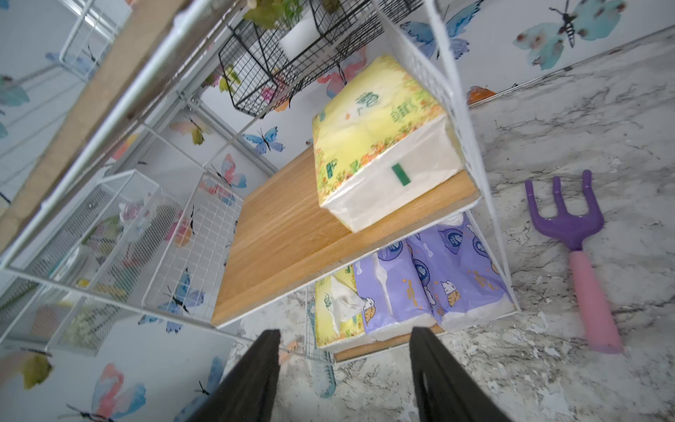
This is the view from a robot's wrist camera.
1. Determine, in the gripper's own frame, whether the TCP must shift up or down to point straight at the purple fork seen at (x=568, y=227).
down
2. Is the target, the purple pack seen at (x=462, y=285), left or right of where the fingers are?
right
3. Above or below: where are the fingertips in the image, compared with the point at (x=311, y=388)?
above
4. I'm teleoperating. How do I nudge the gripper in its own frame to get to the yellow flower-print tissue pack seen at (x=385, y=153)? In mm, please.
27 mm right, 53 mm up, 80 mm forward
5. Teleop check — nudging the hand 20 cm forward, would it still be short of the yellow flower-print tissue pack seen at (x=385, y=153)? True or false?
false
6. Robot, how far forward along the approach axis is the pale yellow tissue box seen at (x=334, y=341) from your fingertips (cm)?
18.5 cm
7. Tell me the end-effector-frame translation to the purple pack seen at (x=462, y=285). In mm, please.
156 mm right, 127 mm down, 169 mm forward
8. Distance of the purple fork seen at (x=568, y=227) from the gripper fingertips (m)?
0.375 m
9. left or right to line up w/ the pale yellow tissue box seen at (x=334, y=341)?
left
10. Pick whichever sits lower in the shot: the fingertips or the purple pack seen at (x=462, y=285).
the fingertips
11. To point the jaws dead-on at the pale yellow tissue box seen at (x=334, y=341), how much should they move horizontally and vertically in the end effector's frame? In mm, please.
10 mm left, 254 mm down
